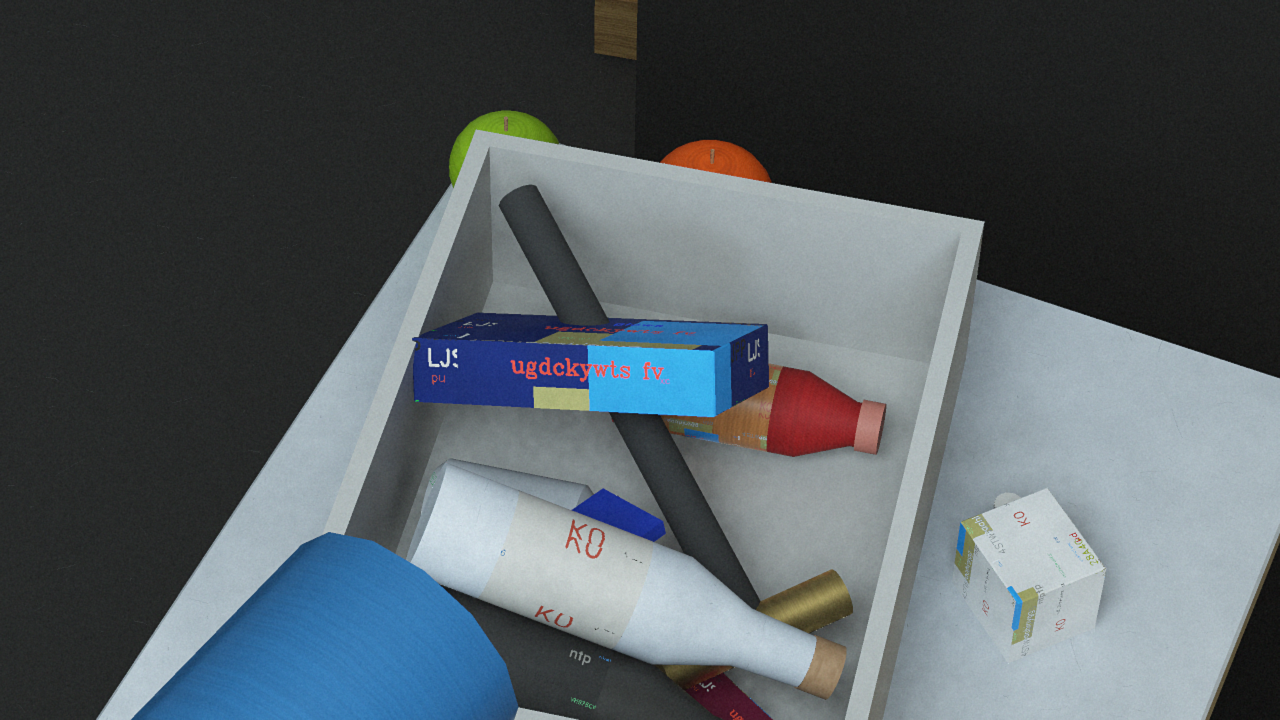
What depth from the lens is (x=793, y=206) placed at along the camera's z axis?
1934 mm

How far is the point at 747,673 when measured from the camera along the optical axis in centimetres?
185.7

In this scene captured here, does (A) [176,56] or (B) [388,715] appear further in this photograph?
(A) [176,56]

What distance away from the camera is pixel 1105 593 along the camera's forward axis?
1901 millimetres

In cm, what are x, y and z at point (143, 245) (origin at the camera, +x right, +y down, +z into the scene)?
(-48.9, -11.3, 332.5)

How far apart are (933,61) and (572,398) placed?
58.3cm

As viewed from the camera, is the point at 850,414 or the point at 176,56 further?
the point at 176,56

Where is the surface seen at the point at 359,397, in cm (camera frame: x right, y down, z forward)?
(-16.5, 2.2, 198.7)

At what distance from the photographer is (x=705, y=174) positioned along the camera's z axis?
6.376 ft

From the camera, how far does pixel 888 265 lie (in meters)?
1.952

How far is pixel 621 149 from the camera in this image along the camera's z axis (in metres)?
3.421

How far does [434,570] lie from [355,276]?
5.239ft

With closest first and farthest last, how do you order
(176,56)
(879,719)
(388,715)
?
(388,715) → (879,719) → (176,56)

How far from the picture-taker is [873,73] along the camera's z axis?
2.341 m

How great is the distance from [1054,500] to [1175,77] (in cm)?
46.0

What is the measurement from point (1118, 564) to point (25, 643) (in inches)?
54.08

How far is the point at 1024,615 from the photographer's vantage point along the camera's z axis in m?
1.838
